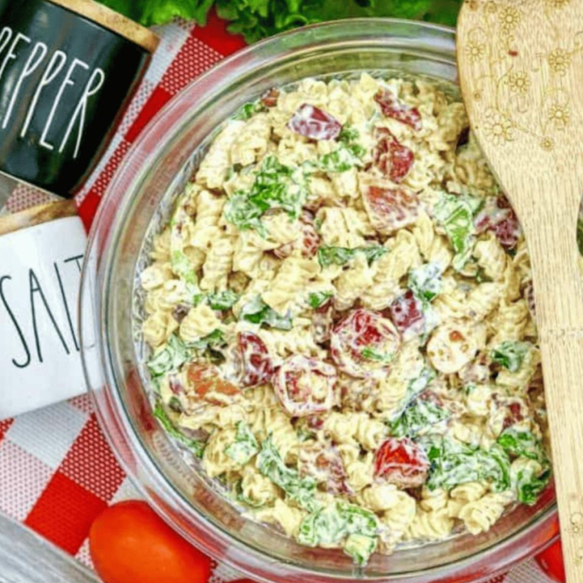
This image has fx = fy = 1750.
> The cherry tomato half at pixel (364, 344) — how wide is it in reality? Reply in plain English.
Around 0.027 m, I'd say.
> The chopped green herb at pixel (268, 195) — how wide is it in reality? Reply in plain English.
Around 0.024 m, I'd say.
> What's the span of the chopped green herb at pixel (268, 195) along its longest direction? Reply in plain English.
Best guess, 0.036 m.
